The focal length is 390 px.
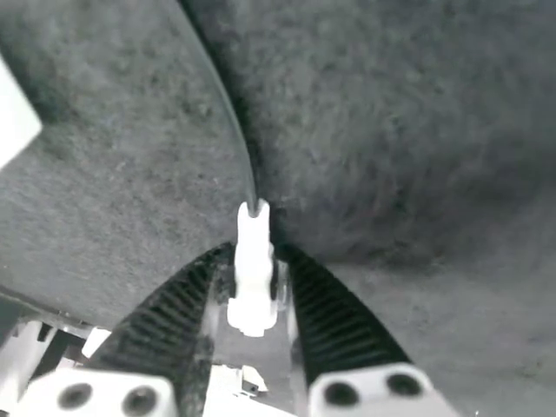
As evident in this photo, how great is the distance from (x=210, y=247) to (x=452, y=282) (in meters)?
0.076

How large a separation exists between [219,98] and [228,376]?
23.9 centimetres

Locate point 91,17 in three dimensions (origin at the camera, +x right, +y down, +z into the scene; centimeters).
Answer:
(-3.4, -3.4, 7.3)

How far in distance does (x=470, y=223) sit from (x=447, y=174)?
18 mm

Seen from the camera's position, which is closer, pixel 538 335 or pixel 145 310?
pixel 145 310

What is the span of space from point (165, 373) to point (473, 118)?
0.252ft

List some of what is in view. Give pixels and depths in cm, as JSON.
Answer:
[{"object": "held plug", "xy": [253, 291], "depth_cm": 11.5}]

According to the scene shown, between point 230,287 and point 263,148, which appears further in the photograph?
point 230,287

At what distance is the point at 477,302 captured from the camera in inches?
4.78

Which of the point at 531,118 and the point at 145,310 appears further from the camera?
the point at 145,310

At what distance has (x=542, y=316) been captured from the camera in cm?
12.0

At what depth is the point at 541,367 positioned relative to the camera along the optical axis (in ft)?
0.483

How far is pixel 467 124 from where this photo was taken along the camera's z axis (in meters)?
0.073

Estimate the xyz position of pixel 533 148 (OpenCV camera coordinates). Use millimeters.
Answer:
(49, -10, 74)

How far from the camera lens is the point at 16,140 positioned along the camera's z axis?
0.301 feet

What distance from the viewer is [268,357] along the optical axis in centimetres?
21.8

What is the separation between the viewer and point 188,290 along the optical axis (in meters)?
0.104

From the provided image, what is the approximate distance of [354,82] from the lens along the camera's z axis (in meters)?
0.072
